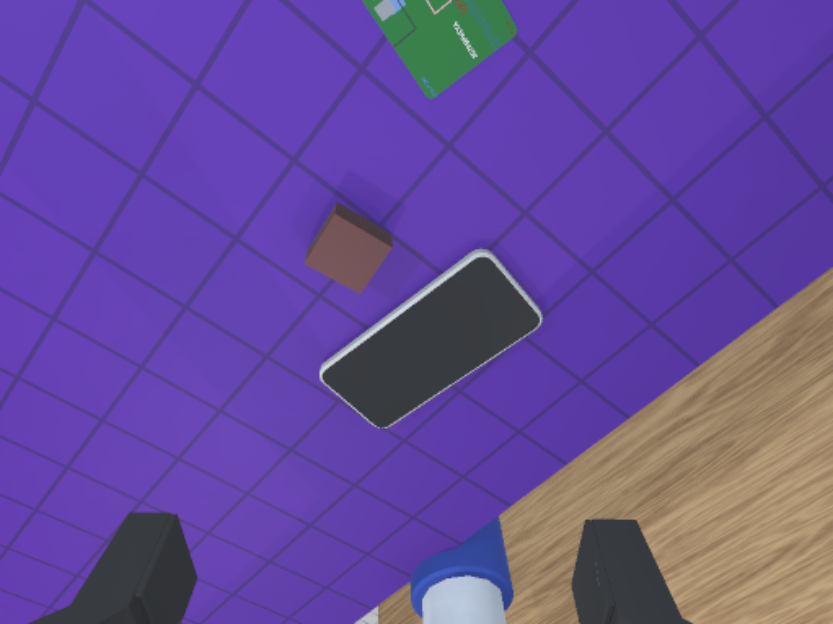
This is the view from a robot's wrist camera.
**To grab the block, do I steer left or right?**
left

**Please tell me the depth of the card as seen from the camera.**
roughly 0.302 m

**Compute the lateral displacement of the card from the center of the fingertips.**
0.012 m to the right

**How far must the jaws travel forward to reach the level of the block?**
roughly 0.234 m

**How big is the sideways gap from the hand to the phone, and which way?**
0.015 m to the right

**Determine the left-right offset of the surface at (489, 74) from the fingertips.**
0.040 m to the right

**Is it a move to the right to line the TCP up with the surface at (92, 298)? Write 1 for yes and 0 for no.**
0

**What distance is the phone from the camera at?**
roughly 0.399 m

